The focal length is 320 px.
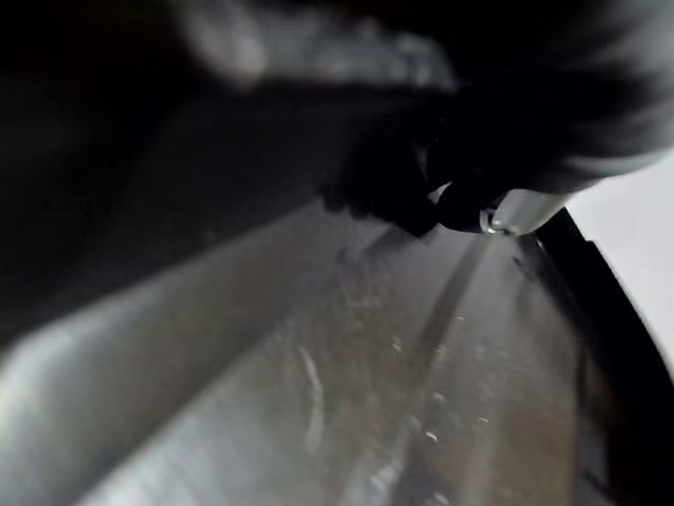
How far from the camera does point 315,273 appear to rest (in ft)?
0.268

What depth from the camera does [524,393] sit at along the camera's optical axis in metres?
0.124

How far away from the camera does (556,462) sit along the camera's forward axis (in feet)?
0.470

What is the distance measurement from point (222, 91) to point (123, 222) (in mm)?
34

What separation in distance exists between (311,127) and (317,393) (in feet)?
0.225

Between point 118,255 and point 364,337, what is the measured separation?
5.6 cm

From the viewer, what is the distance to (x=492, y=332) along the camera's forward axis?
4.70 inches

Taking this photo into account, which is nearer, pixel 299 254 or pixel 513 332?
pixel 299 254

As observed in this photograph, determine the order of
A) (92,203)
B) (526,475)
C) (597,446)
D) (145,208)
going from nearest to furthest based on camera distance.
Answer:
1. (92,203)
2. (145,208)
3. (526,475)
4. (597,446)

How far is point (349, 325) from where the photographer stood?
0.080 metres

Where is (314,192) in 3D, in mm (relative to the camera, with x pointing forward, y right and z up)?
(104, -11, 23)

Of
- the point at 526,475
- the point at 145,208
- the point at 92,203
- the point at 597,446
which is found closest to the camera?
the point at 92,203

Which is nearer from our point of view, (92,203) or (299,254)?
(92,203)

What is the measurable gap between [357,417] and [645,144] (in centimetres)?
8.3

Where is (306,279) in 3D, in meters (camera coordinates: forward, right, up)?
(0.080, -0.010, -0.004)

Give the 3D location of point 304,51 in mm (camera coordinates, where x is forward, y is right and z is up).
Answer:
(64, -8, 42)

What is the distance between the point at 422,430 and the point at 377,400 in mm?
18

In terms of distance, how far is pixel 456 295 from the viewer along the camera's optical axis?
11.1 cm

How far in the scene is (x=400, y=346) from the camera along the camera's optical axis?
0.290 ft

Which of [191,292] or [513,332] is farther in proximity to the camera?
[513,332]

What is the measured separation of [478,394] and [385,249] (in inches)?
2.24

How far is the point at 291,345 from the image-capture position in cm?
6.8

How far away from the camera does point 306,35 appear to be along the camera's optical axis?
0.204 ft
